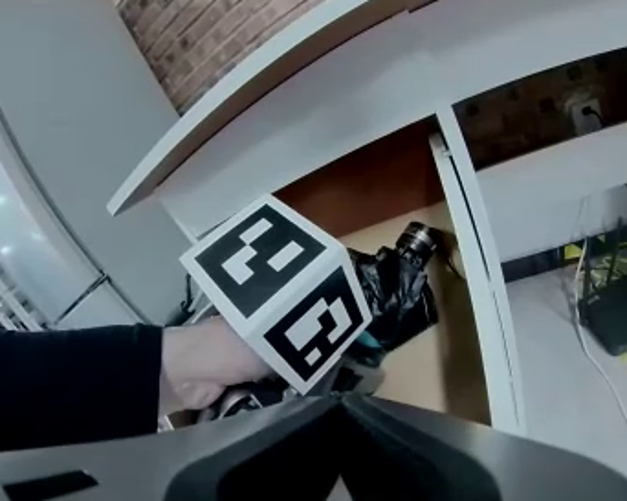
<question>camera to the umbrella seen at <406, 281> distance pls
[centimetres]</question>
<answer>about 24.0 cm</answer>
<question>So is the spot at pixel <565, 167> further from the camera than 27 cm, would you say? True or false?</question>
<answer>true</answer>
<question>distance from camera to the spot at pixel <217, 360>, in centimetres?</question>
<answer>about 15.1 cm</answer>
